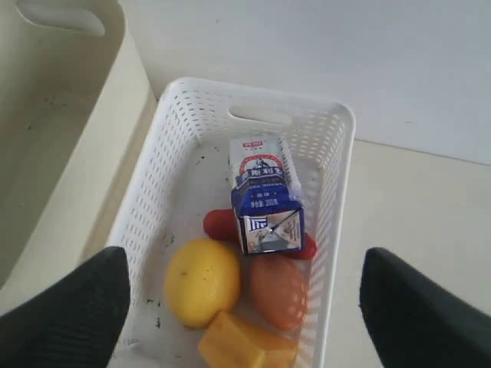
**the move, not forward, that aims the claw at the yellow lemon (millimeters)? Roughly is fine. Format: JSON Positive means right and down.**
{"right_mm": -29, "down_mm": 92}

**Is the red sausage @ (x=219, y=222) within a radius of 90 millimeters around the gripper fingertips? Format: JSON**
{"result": false}

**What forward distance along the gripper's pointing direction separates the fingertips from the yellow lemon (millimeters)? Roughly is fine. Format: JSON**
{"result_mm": 117}

